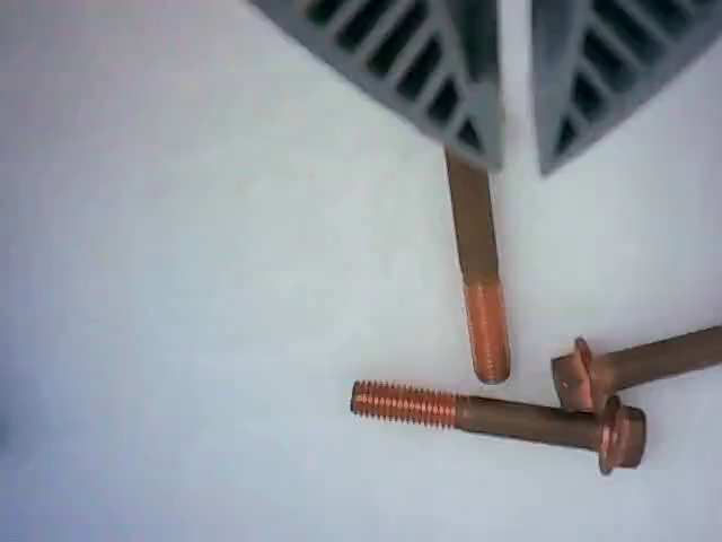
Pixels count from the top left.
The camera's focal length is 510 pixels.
Q1. At what distance from the camera does the point at (231, 518) appear? Use centimetres. Don't use digits.
A1. twenty-three centimetres

